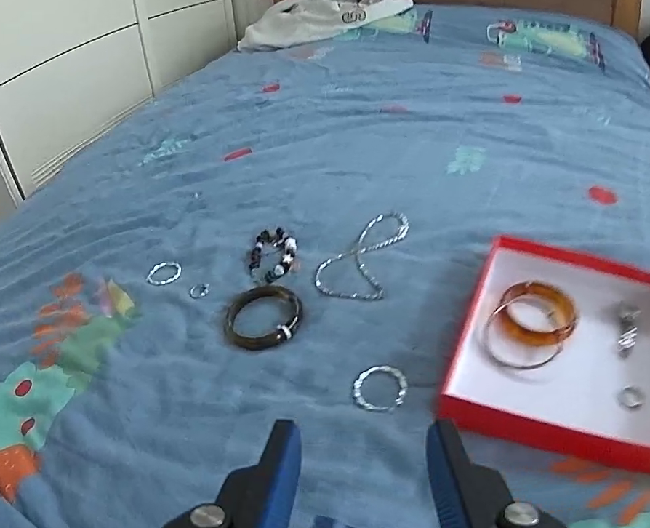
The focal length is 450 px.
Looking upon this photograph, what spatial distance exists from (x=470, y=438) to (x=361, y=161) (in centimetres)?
43.9

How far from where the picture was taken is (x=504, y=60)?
108.3 centimetres

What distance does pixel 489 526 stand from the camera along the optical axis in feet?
0.215

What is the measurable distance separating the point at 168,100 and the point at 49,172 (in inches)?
18.67

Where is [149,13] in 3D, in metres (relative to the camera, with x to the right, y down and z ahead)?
(-0.692, -0.985, 1.446)

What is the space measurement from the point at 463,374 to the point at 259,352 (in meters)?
0.175

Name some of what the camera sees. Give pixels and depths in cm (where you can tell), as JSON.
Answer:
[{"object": "bed", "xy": [515, 152], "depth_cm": 63.6}, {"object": "bangle", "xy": [265, 320]}, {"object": "silver ring", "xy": [379, 387]}, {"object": "red box", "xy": [570, 440], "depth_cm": 25.0}]

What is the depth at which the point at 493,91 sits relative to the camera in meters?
0.868

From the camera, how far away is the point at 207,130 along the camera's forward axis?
0.821m

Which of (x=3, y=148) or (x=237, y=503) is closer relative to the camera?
(x=237, y=503)

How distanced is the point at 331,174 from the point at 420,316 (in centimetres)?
28.9

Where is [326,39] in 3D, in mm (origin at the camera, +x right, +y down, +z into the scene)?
(-9, -751, 1361)

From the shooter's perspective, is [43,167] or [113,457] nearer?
[113,457]

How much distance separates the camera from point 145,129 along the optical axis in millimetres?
912

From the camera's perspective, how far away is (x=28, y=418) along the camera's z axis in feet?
1.185

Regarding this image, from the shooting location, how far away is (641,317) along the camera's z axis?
351 mm

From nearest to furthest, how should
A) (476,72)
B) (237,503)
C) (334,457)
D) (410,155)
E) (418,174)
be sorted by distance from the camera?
(237,503), (334,457), (418,174), (410,155), (476,72)

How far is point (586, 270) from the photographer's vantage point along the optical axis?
15.26 inches
